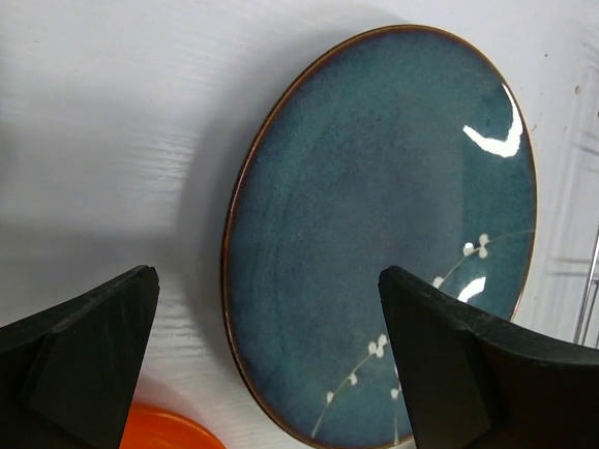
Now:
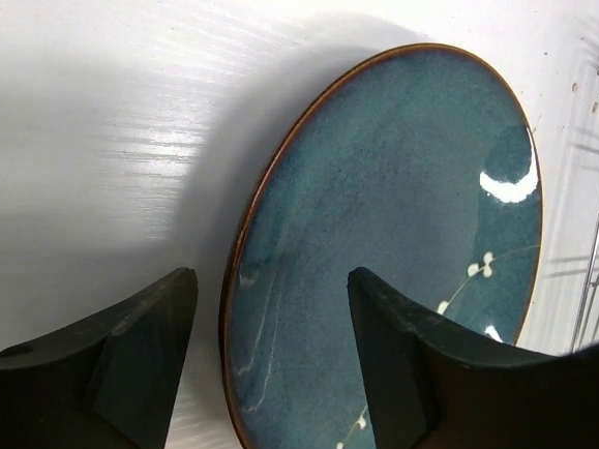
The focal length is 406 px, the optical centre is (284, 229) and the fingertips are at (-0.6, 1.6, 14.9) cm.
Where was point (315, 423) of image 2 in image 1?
[306, 368]
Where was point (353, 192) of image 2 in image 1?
[350, 158]
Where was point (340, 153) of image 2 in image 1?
[338, 118]
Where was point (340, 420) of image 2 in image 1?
[332, 372]
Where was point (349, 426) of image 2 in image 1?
[340, 380]
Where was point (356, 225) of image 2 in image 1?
[353, 189]
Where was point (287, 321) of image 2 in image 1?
[283, 266]
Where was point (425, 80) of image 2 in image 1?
[418, 59]
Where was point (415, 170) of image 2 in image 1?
[410, 146]
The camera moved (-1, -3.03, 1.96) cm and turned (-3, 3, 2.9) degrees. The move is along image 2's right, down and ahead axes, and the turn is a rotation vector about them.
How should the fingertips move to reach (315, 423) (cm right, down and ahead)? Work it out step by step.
Same point in image 1: (306, 368)
Lens distortion: small
Corrected for the turn = (306, 368) rotated by (3, -3, -2.9) degrees = (291, 344)
Shift in y = 344 − 423 = -79 px
Pixels from centre = 344 − 229 = 115 px
Depth = (focal length × move down − pixels from centre × move ahead) / shift = (406 × (-3.03) − 115 × 1.96) / (-79) = (-1230.18 − 225.4) / (-79) = -1455.58 / (-79) = 18.4 cm
Right of the camera = (x − centre x) × depth / focal length = (315 − 284) × 18.4 / 406 = 1.4 cm
Down from the camera = (y − centre y) × depth / focal length = (423 − 229) × 18.4 / 406 = 8.8 cm
Offset = (right, down, depth) − fingertips = (1.4, 8.8, 18.4) − (-0.6, 1.6, 14.9) = (2.0, 7.2, 3.5) cm
Between the fingers? no
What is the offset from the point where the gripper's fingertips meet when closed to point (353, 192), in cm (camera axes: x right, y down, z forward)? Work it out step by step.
Same point in image 1: (350, 158)
Lens distortion: small
Corrected for the turn = (350, 158) rotated by (3, -3, -2.9) degrees = (325, 134)
Shift in y = 134 − 192 = -58 px
Pixels from centre = 134 − 229 = -95 px
Depth = (focal length × move down − pixels from centre × move ahead) / shift = (406 × (-3.03) − (-95) × 1.96) / (-58) = (-1230.18 − (-186.2)) / (-58) = -1043.98 / (-58) = 18.0 cm
Right of the camera = (x − centre x) × depth / focal length = (353 − 284) × 18.0 / 406 = 3.1 cm
Down from the camera = (y − centre y) × depth / focal length = (192 − 229) × 18.0 / 406 = -1.6 cm
Offset = (right, down, depth) − fingertips = (3.1, -1.6, 18.0) − (-0.6, 1.6, 14.9) = (3.7, -3.2, 3.1) cm
Between the fingers? no
